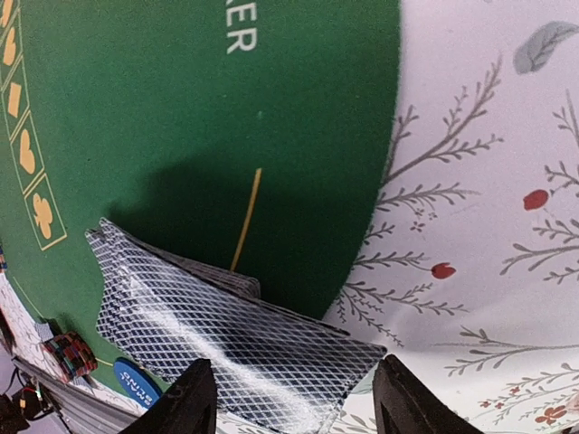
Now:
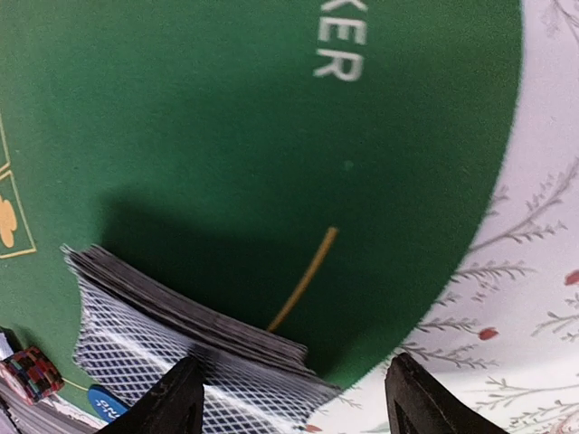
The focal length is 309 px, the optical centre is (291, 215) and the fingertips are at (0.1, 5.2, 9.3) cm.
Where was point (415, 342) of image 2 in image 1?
[363, 281]
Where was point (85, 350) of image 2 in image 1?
[106, 315]
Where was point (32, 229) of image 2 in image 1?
[63, 218]
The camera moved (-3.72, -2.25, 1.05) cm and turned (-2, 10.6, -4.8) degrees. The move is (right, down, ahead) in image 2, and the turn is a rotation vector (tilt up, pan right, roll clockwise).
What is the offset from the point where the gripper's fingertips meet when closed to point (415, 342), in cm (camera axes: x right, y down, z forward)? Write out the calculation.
Match in image 1: (363, 281)
Lens distortion: too large to triangulate
Depth by eye ~ 8.9 cm
Right of the camera ~ 4.1 cm
Down from the camera ~ 4.1 cm
Offset = (right, down, depth) - fingertips = (4.1, 4.1, 8.9) - (0.1, 5.2, 9.3) = (4.0, -1.1, -0.4) cm
Would the fingertips close on that exact spot? maybe
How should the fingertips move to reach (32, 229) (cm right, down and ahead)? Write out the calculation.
Match in image 1: (63, 218)
Lens distortion: significant, but it mostly cancels in the depth
With the camera's turn undone = (63, 218) rotated by (2, -10.6, 4.8) degrees = (-40, 181)
Shift in x = -40 - 32 = -72 px
Pixels from centre = -40 - 291 = -331 px
Depth = (focal length * move right - pixels from centre * move ahead) / shift = (309 * (-3.72) - (-331) * 1.05) / (-72) = (-1149.48 - (-347.55)) / (-72) = -801.93 / (-72) = 11.1 cm
Right of the camera ~ -12.3 cm
Down from the camera ~ 0.7 cm
Offset = (right, down, depth) - fingertips = (-12.3, 0.7, 11.1) - (0.1, 5.2, 9.3) = (-12.4, -4.5, 1.8) cm
Would the fingertips close on that exact spot? no
